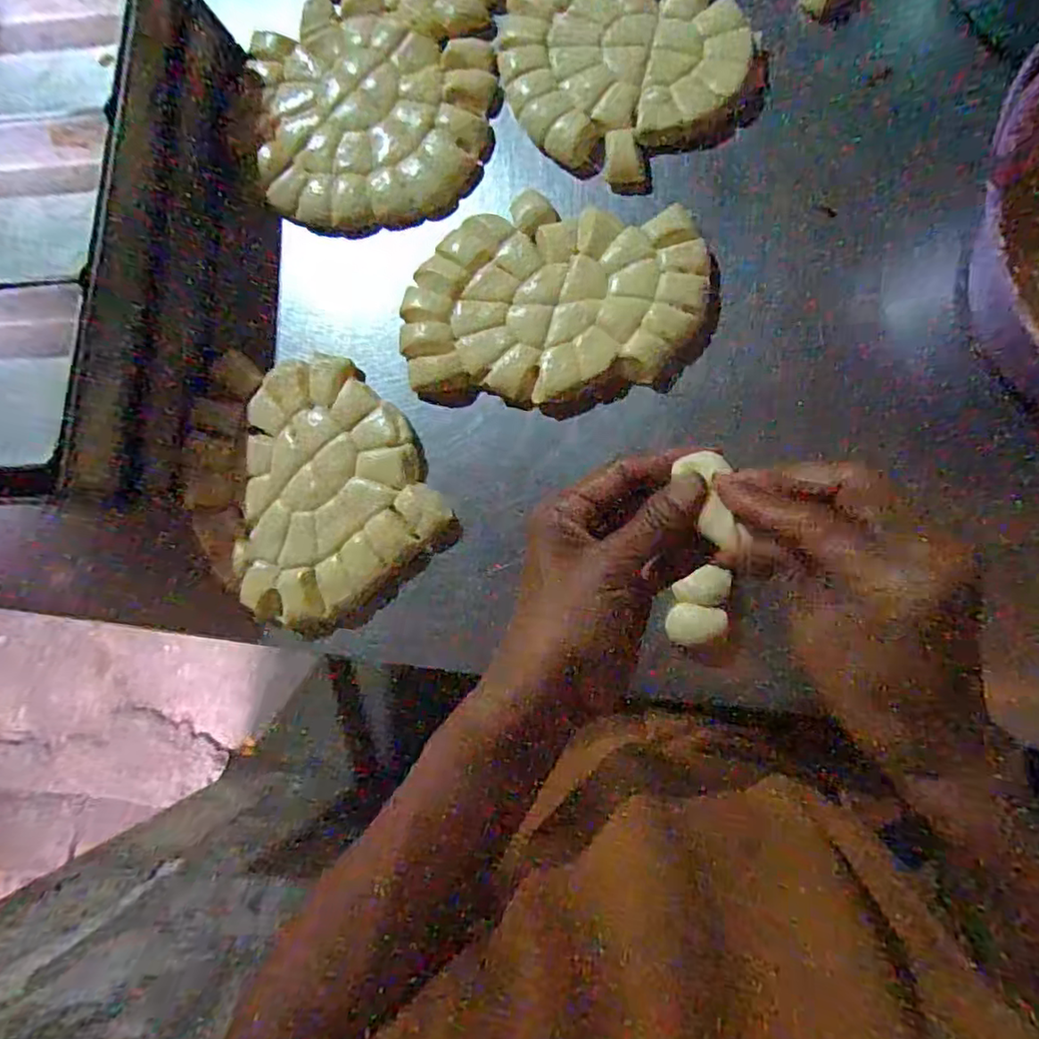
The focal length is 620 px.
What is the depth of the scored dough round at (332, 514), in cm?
51.2
